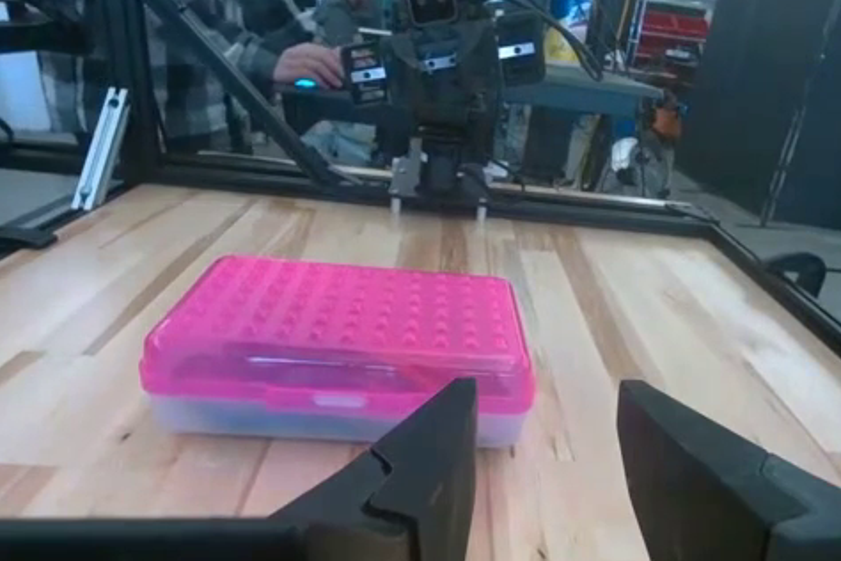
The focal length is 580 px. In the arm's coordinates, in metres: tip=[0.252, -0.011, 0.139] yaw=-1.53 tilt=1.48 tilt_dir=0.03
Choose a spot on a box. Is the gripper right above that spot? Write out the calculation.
Box: at (302, 350)
Going straight down, the gripper lands: below the picture
Offset right in the picture ~ -0.094 m
Offset up in the picture ~ 0.170 m
Picture right, in the arm's axes = (cos(yaw), sin(yaw)) = (cos(-1.53), sin(-1.53)) = (0.041, -0.999)
Picture up, in the arm's axes = (-sin(yaw), cos(yaw)) = (0.999, 0.041)
Move = offset right * picture right + offset up * picture up = -0.094 * (0.041, -0.999) + 0.170 * (0.999, 0.041) = (0.166, 0.101) m
Target = tip + move = (0.252, -0.011) + (0.166, 0.101) = (0.418, 0.090) m
Length of the move = sqrt(0.166**2 + 0.101**2) = 0.194 m
Lined up (within 0.02 m)? 0.194 >= 0.02, so no
